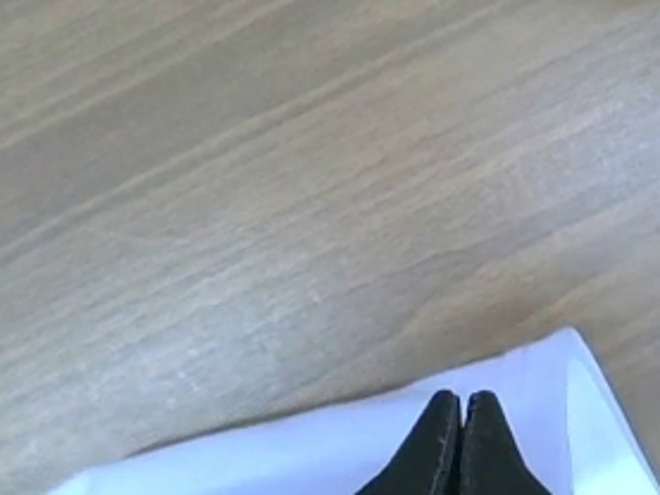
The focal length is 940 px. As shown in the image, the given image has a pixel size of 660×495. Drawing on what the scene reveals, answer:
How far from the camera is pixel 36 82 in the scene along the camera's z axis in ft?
0.92

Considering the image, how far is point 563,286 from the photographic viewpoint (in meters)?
0.25

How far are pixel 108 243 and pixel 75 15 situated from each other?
0.210ft

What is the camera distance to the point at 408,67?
258 millimetres

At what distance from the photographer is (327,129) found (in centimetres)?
26.2

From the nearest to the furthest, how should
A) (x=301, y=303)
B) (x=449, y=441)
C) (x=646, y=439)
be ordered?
(x=449, y=441) → (x=646, y=439) → (x=301, y=303)

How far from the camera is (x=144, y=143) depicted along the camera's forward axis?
0.896 ft

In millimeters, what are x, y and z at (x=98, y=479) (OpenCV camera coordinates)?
(-63, 65, 274)

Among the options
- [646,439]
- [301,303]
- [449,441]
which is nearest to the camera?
[449,441]

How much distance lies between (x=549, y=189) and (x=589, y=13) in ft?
0.16

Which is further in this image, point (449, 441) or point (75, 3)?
point (75, 3)

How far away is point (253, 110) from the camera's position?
0.875 feet

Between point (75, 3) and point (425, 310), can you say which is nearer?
point (425, 310)

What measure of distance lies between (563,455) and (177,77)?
0.15 metres

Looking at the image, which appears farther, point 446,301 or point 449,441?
point 446,301

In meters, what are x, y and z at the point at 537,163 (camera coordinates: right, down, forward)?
(0.056, -0.023, 0.249)

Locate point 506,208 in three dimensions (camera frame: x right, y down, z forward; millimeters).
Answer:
(48, -11, 251)

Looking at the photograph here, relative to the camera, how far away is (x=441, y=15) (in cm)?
25.6

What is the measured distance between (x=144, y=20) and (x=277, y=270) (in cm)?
7.8

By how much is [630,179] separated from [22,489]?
19.0 cm

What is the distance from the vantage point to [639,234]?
0.24 metres

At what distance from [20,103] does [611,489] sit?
195mm

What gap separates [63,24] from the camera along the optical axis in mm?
279
